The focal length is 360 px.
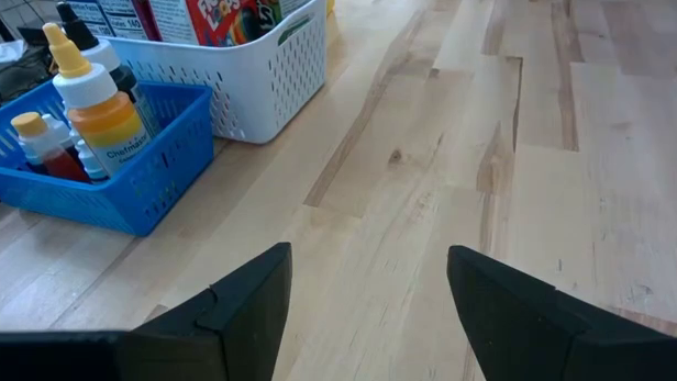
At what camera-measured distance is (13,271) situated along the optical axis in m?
0.221

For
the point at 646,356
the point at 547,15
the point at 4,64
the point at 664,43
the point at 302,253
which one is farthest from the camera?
the point at 4,64

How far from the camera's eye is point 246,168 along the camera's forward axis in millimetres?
278

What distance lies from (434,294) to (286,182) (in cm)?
13.1

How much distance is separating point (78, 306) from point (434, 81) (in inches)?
13.24

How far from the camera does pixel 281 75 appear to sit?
27.7cm

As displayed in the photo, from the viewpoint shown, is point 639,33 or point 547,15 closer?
point 639,33

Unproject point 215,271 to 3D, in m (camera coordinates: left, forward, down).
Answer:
(0.073, 0.210, 0.048)

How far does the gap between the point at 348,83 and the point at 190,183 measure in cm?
18.6

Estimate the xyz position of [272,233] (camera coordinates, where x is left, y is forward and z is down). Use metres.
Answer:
(0.042, 0.228, 0.028)

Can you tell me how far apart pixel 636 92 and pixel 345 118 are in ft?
0.843

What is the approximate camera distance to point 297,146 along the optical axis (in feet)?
0.962

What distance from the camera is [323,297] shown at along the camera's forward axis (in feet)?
0.630

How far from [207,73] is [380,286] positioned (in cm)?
18.6

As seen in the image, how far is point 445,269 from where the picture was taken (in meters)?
0.198

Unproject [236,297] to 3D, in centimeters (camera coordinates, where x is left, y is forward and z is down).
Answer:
(2.0, 7.0, 2.1)

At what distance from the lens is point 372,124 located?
308mm

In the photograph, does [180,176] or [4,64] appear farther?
[4,64]

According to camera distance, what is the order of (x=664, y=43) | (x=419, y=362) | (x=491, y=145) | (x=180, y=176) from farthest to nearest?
(x=664, y=43) > (x=491, y=145) > (x=180, y=176) > (x=419, y=362)

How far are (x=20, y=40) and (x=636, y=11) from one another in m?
4.111

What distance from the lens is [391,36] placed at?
0.441 metres

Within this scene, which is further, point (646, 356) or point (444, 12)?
point (444, 12)

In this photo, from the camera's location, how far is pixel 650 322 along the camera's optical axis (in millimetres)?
168
